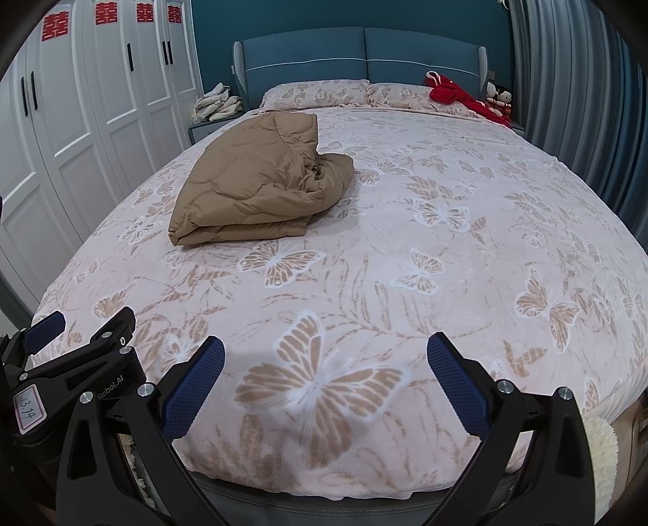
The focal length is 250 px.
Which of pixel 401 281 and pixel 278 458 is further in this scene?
pixel 401 281

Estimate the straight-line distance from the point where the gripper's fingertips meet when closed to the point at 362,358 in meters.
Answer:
0.11

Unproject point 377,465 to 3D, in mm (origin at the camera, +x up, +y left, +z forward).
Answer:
(-164, -43, 149)

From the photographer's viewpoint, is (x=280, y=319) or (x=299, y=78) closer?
(x=280, y=319)

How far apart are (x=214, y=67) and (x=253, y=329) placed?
2.27 m

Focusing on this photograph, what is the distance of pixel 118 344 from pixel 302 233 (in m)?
0.29

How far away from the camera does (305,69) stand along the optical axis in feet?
4.36

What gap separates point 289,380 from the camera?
20.5 cm

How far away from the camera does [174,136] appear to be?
4.670ft

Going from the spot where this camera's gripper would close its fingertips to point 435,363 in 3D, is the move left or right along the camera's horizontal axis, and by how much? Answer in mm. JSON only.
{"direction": "right", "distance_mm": 51}

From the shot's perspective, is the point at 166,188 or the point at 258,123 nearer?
the point at 258,123

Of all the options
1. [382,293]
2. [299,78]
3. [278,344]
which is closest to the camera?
[278,344]

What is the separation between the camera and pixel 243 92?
1.47 metres

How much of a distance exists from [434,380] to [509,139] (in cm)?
123.9

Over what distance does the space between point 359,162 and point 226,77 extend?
1858mm

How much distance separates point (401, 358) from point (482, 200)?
1.263 feet

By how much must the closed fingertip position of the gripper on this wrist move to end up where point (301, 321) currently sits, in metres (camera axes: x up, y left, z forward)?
(-0.024, 0.024, 0.123)

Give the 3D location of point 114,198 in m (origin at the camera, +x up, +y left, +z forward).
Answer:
(0.352, 1.145, 0.967)

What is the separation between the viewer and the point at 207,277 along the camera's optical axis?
311 millimetres

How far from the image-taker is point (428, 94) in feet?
3.78

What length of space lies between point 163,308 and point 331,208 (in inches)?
11.83

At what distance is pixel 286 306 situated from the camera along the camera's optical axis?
0.27 m

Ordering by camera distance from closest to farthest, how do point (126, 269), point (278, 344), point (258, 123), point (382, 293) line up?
point (278, 344)
point (382, 293)
point (126, 269)
point (258, 123)

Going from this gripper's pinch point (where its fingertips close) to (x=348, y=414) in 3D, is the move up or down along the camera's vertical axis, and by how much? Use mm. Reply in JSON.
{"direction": "down", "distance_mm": 91}

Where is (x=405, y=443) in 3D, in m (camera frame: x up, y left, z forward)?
(-0.149, -0.067, 0.157)

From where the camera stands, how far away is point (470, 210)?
387 mm

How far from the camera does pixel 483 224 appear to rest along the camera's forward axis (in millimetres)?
356
